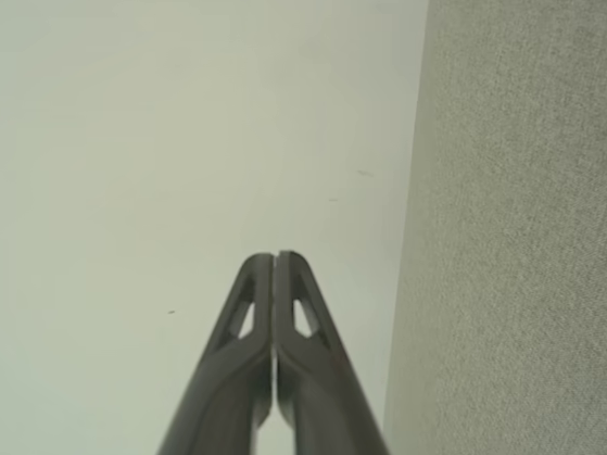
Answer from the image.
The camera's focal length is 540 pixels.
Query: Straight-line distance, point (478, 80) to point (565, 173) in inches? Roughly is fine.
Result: 4 inches
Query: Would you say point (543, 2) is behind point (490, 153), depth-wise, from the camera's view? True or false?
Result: false
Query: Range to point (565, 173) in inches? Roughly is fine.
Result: 9 inches
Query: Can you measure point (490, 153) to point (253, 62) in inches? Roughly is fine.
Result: 13 inches
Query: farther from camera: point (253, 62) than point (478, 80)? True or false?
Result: true
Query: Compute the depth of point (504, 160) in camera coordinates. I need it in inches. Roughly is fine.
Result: 11 inches
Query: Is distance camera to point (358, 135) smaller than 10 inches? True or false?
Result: false
